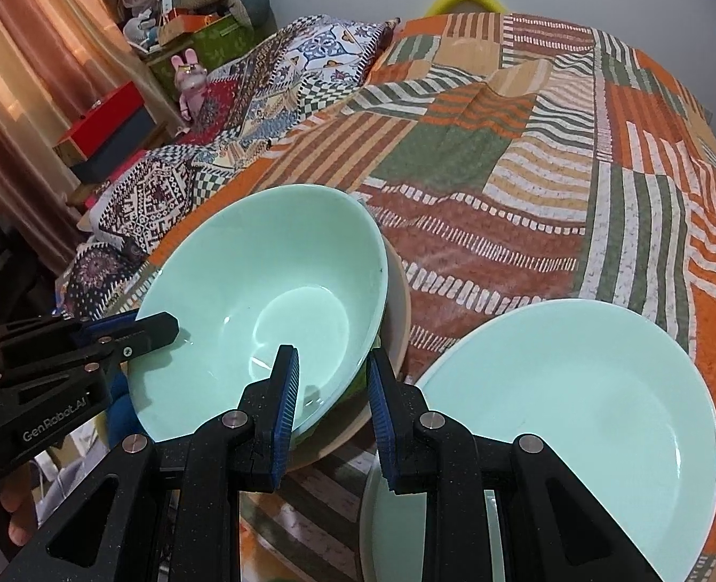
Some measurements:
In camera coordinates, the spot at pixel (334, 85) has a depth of 0.51 metres.
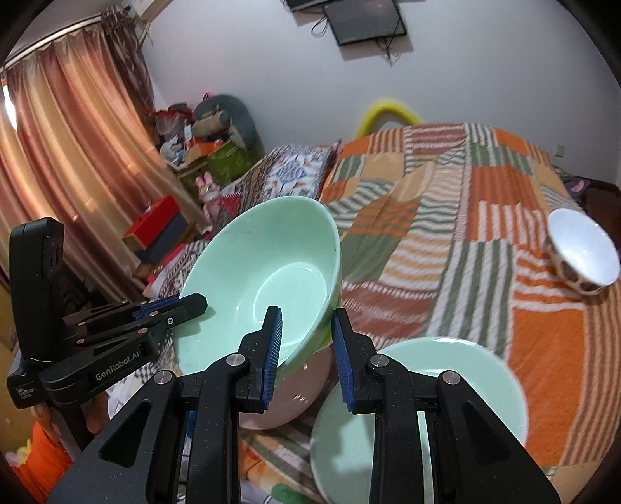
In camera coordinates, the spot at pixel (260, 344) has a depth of 0.09 metres.
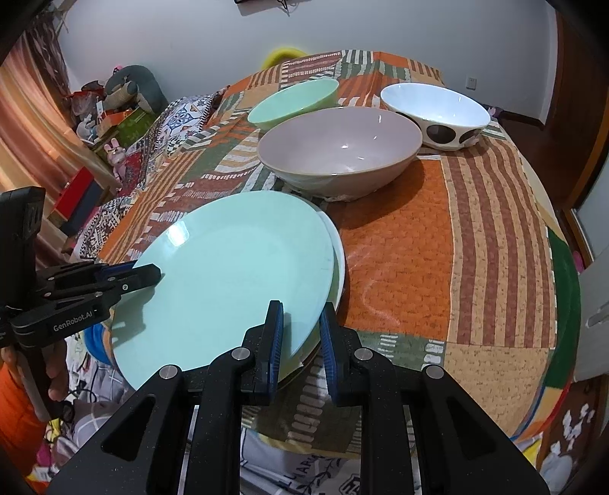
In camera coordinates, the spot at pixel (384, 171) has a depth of 0.15 metres.
